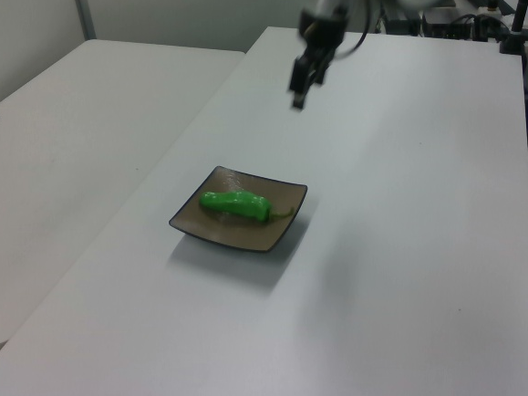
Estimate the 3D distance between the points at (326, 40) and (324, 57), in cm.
4.2
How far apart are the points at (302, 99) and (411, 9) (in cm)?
24.6
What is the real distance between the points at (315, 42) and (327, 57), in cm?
6.9
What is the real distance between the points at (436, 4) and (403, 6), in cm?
4.4
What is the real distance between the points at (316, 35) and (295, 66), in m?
0.06
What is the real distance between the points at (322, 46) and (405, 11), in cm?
15.7
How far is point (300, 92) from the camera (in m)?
0.89
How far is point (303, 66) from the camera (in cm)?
86.1
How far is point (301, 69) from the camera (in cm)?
86.5
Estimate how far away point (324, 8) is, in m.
0.81
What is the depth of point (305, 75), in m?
0.87
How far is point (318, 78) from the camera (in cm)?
99.3
